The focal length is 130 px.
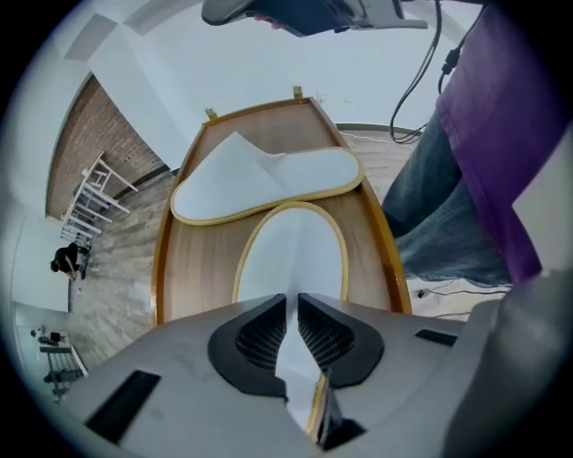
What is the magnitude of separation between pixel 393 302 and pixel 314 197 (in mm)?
134

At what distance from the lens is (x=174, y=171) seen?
1.14 m

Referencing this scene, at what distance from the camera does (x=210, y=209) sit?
0.15 meters

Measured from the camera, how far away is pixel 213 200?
0.15 meters

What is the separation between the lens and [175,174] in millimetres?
1182

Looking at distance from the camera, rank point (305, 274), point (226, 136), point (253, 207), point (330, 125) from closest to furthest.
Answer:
point (305, 274) → point (253, 207) → point (330, 125) → point (226, 136)

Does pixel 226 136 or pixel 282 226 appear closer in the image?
pixel 282 226

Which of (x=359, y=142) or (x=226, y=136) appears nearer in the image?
(x=226, y=136)

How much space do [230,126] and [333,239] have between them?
0.33m

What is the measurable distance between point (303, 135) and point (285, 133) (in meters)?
0.03

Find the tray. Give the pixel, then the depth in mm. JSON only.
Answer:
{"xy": [190, 269], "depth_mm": 134}

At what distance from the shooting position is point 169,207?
162 mm

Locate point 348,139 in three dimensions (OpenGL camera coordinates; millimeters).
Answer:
(568, 845, -1101)

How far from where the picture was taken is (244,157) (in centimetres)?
14.5

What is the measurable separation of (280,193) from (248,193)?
0.124 feet

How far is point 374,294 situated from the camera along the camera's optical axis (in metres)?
0.10

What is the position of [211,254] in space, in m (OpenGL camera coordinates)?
(-0.087, -0.030, -0.139)

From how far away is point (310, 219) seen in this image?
0.401 ft
